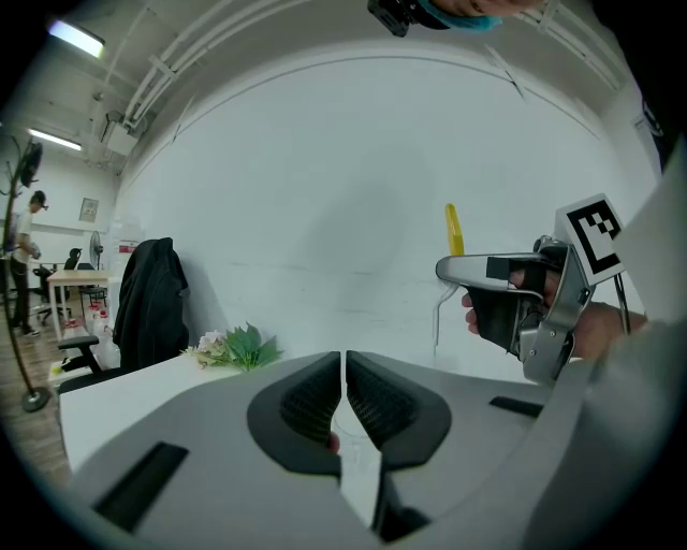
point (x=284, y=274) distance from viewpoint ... 50 cm
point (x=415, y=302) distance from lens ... 42 cm
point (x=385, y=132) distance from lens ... 45 cm
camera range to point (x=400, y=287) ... 43 cm
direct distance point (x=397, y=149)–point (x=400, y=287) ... 44 cm
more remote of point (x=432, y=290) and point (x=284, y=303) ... point (x=284, y=303)
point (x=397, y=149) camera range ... 44 cm
